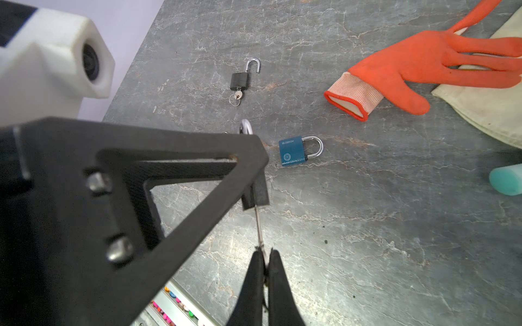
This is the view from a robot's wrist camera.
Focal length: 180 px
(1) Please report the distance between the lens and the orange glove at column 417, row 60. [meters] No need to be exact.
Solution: The camera is 0.22m from the orange glove at column 417, row 60.
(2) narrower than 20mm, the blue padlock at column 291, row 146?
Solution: No.
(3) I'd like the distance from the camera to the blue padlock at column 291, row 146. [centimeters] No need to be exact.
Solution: I'd say 27cm.
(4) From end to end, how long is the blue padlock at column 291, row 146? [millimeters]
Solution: Probably 64mm.
